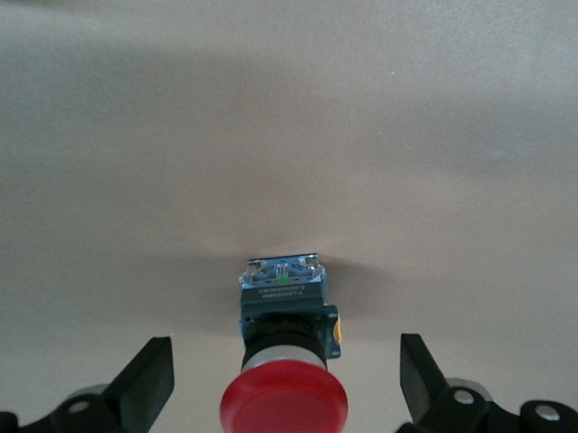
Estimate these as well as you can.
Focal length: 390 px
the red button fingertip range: 2.2 in.
